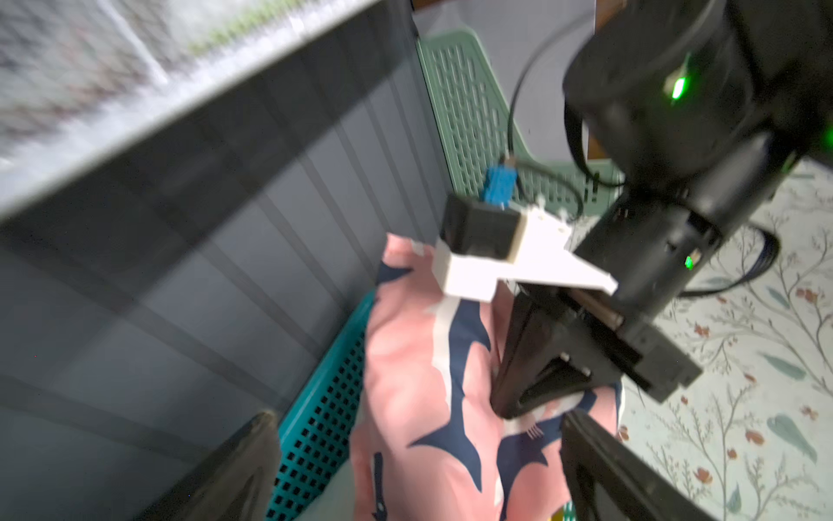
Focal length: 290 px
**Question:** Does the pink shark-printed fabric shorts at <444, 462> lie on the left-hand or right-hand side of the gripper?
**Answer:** right

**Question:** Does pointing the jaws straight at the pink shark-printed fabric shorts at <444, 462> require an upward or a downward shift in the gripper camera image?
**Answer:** down

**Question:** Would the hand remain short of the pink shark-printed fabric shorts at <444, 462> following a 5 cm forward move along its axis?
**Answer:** no

